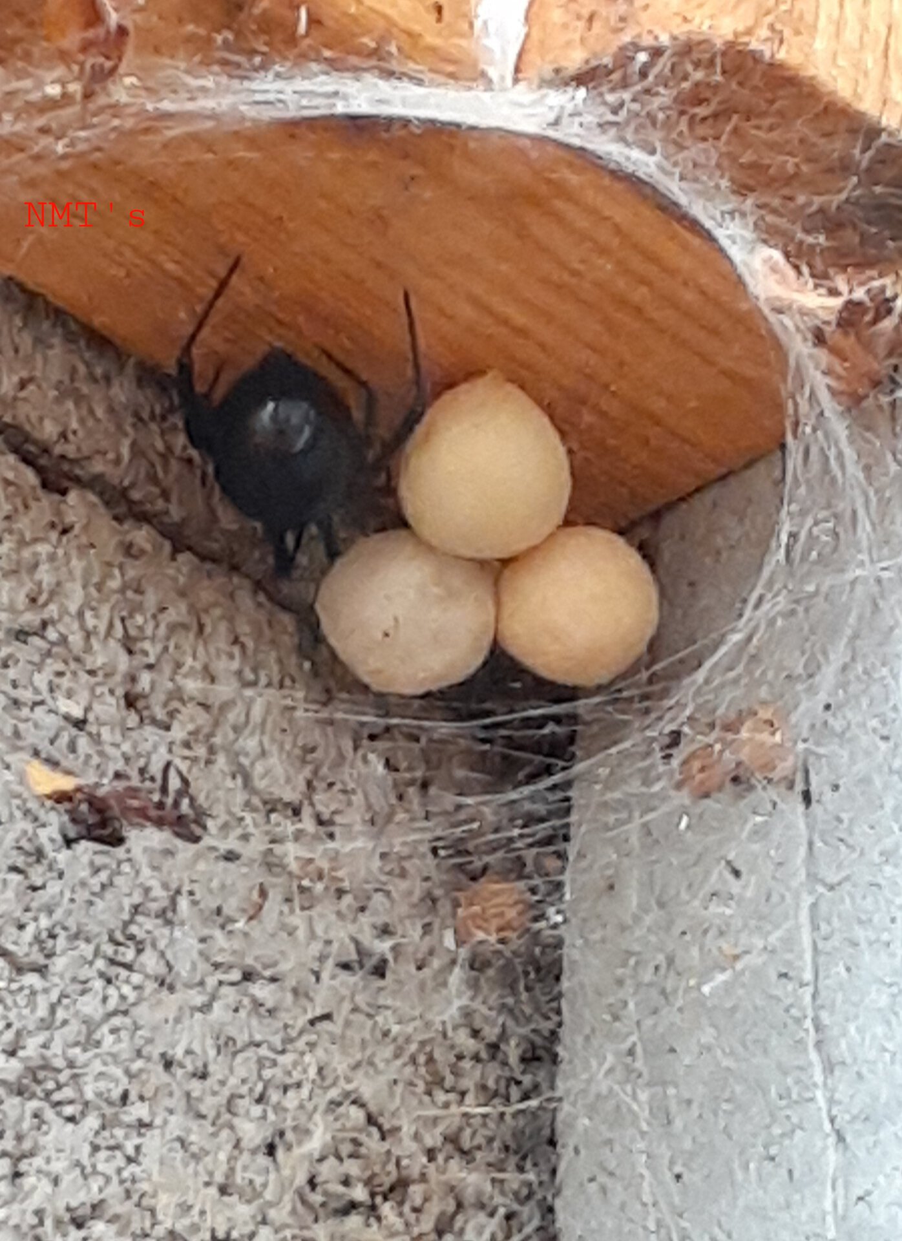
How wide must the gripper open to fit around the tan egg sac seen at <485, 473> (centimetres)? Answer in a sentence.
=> The real-world width of the tan egg sac seen at <485, 473> is close to 1.0 centimeters.
